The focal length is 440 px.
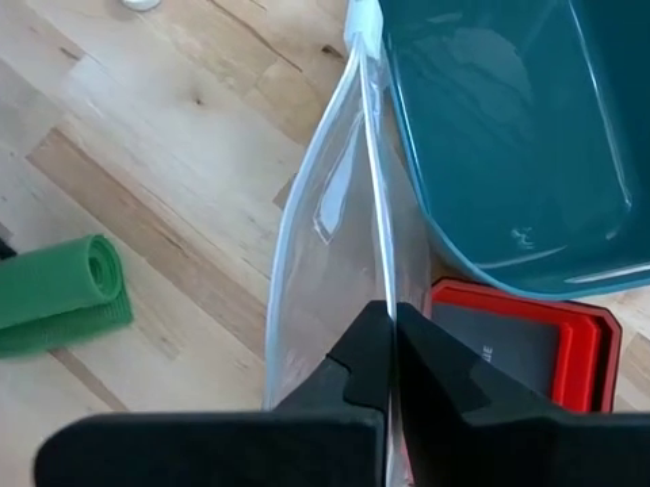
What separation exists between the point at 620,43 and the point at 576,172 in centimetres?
9.0

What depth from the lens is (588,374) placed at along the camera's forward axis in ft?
0.811

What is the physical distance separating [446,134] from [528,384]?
0.175 meters

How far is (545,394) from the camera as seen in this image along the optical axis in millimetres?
262

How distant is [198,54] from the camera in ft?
1.076

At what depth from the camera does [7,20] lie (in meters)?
0.341

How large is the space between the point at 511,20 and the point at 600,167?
126 mm

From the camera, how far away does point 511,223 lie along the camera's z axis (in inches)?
11.48

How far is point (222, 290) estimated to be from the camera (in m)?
0.302

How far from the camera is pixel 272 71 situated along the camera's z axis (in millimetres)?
323

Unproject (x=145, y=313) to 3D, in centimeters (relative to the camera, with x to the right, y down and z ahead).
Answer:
(-12.1, 4.7, 30.3)

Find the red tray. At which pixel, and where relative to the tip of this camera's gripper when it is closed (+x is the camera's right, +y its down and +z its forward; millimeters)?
[526, 355], offset (110, 51, 159)

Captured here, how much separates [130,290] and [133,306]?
11 millimetres

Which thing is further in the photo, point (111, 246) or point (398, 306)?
point (111, 246)

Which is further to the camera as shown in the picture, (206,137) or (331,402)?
(206,137)

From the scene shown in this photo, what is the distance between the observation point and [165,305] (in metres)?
0.303

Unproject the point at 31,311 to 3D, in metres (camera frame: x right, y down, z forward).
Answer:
(-0.178, 0.042, 0.275)

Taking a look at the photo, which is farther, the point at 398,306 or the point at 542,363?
the point at 542,363
